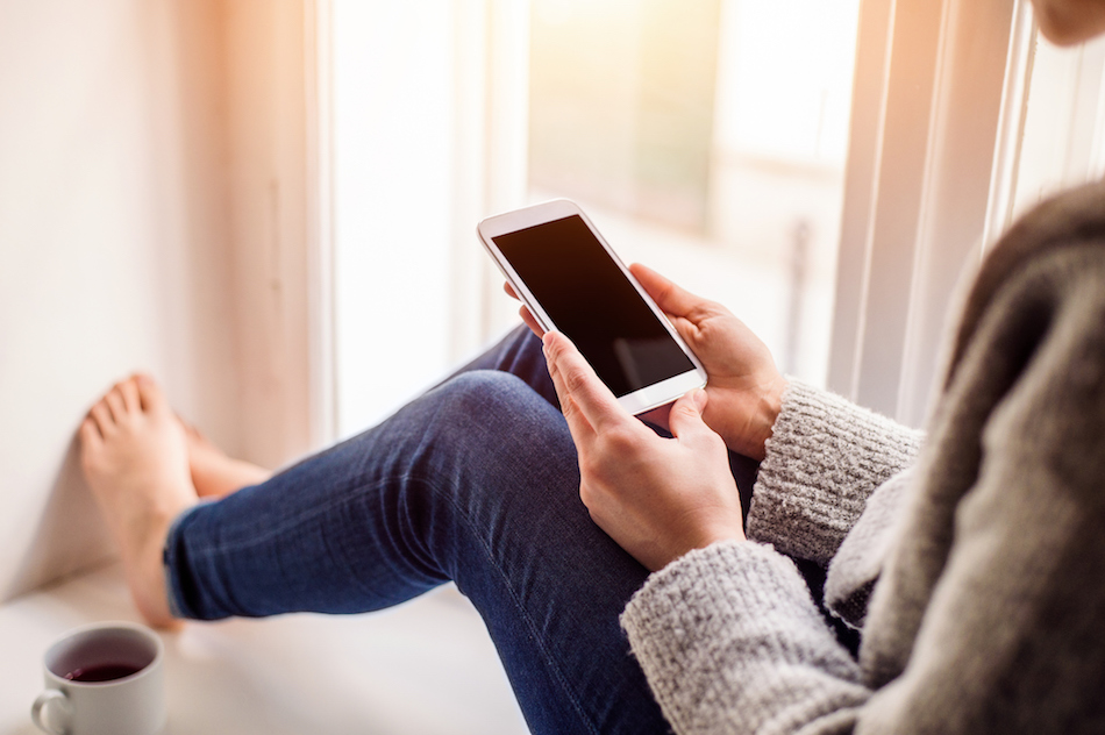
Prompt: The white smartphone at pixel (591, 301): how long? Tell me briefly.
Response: Lengthwise, the white smartphone at pixel (591, 301) comes in at around 14 cm.

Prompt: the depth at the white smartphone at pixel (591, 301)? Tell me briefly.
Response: Along the camera's viewing axis, the white smartphone at pixel (591, 301) is 70 cm out.

